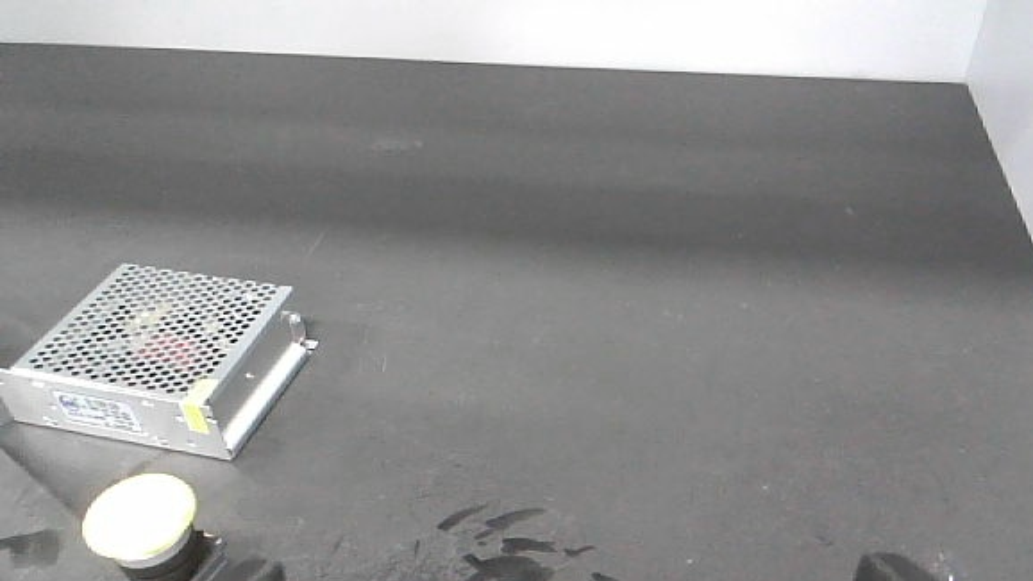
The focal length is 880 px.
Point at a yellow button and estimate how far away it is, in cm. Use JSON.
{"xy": [145, 513], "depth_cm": 33.0}
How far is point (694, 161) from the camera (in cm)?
67.5
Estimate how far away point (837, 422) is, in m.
0.46
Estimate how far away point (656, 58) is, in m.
0.79
